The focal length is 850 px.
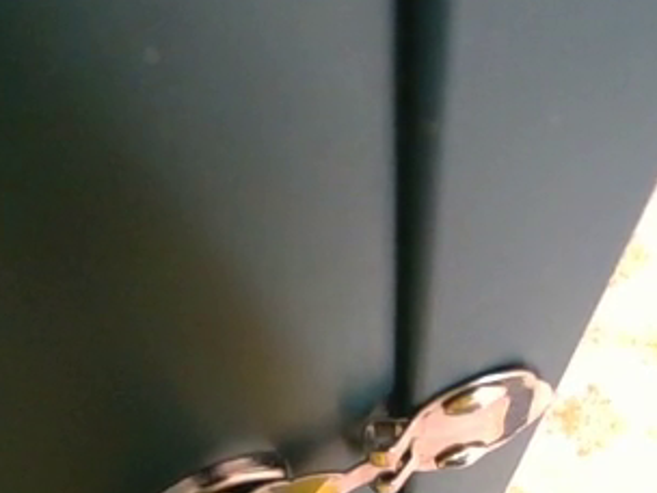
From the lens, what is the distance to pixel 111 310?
50mm

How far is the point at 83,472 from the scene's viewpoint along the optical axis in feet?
0.21

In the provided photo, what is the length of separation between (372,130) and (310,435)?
1.31 inches

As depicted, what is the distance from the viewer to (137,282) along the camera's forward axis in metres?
0.05

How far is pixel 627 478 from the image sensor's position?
2.128 feet

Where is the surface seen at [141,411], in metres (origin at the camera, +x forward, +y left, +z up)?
(0.060, 0.013, -0.012)

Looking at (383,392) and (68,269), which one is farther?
(383,392)

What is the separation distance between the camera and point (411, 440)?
0.260ft

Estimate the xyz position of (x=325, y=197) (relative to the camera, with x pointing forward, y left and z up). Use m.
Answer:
(0.051, 0.000, 0.003)

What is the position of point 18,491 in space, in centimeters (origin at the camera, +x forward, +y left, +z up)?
(6.1, 2.4, -1.9)

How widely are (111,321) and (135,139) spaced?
1.4cm

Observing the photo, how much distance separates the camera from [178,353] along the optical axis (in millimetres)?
56

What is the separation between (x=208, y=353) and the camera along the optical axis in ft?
0.19

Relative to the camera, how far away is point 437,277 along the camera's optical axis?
2.41 inches

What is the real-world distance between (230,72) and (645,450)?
2.240ft

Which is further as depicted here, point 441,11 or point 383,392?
point 383,392

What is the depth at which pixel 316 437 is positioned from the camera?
7.4 cm

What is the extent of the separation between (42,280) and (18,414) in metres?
0.01

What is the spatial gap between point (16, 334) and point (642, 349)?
2.284ft
